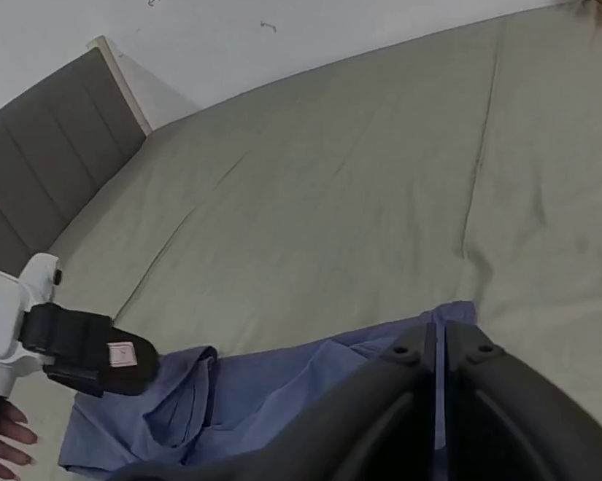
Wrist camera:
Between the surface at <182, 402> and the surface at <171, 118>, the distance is 1202 mm.
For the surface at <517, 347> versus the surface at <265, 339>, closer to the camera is the surface at <517, 347>.
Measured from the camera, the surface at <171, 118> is 1407 mm away.
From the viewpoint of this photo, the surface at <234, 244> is 597 mm away.
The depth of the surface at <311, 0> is 1023 mm.
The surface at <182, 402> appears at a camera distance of 404 mm.
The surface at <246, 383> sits 394 mm from the camera.
